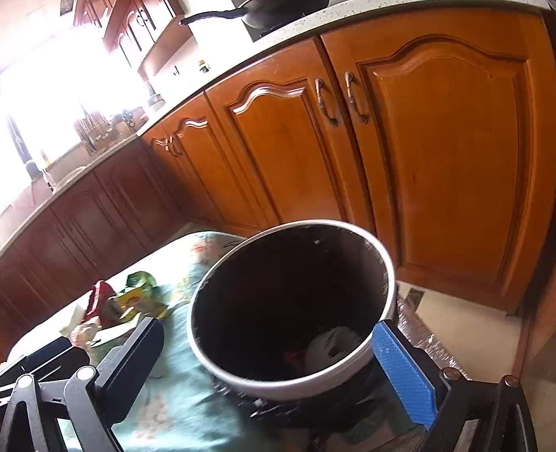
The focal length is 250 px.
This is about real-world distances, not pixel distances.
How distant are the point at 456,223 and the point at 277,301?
0.425 meters

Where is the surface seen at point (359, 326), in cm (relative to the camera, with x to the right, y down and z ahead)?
(10.6, 12.6, 29.4)

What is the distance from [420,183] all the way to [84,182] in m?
1.564

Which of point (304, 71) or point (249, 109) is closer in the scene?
point (304, 71)

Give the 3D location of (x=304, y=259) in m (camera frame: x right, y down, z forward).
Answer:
(0.033, 0.041, 0.311)

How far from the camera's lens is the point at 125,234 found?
1.368 meters

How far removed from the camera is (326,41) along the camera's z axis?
389 millimetres

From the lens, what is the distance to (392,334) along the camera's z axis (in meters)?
0.089

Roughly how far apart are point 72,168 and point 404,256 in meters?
1.981

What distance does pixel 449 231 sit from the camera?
0.478 m

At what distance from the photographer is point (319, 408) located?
154mm

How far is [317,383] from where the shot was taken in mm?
144

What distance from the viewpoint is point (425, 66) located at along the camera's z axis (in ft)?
1.015

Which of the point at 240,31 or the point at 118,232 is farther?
the point at 118,232

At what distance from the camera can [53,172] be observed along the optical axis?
4.067ft

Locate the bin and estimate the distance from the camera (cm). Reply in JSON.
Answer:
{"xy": [294, 383], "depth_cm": 14.2}

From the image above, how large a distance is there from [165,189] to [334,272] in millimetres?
1448
